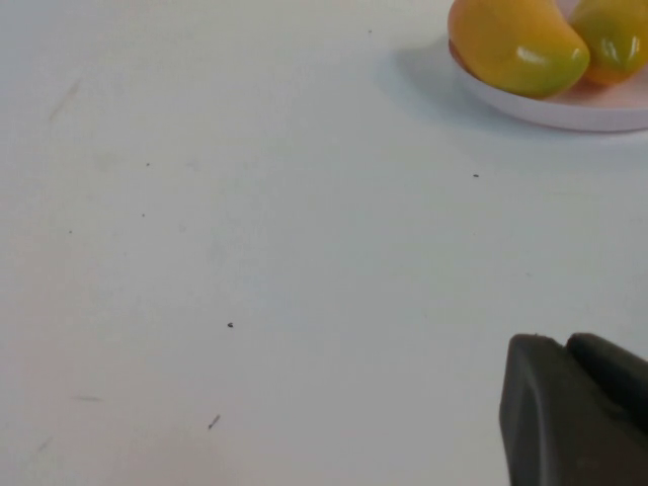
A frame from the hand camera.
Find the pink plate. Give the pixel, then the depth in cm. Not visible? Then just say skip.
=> [577, 110], 32.4 cm
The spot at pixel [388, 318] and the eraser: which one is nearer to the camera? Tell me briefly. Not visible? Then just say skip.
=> skip
